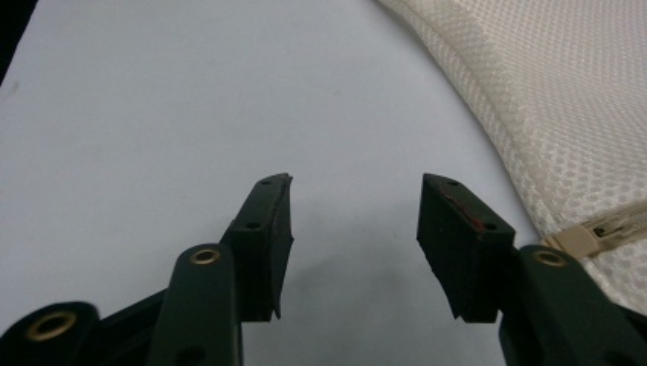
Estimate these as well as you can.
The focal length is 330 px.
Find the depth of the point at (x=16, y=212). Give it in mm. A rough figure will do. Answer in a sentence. The depth is 143 millimetres.
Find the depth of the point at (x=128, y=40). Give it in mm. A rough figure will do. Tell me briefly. Roughly 219 millimetres from the viewpoint.
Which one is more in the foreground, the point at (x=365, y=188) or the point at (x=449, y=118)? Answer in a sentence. The nearer one is the point at (x=365, y=188).
